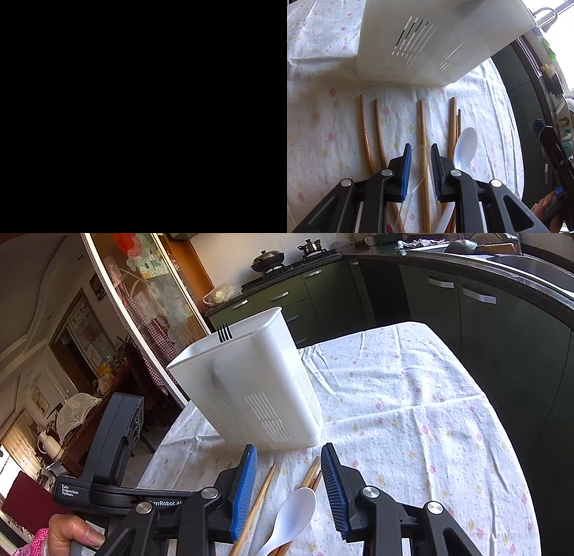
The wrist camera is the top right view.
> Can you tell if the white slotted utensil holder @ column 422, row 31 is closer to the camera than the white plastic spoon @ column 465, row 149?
Yep
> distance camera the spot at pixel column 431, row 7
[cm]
Approx. 6.4 centimeters
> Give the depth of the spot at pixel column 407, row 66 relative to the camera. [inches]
Approx. 5.0 inches
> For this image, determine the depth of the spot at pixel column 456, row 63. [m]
Approx. 0.136 meters
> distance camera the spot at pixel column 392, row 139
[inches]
Approx. 5.4 inches
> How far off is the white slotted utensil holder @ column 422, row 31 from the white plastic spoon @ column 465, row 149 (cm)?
Approx. 14.0 centimeters
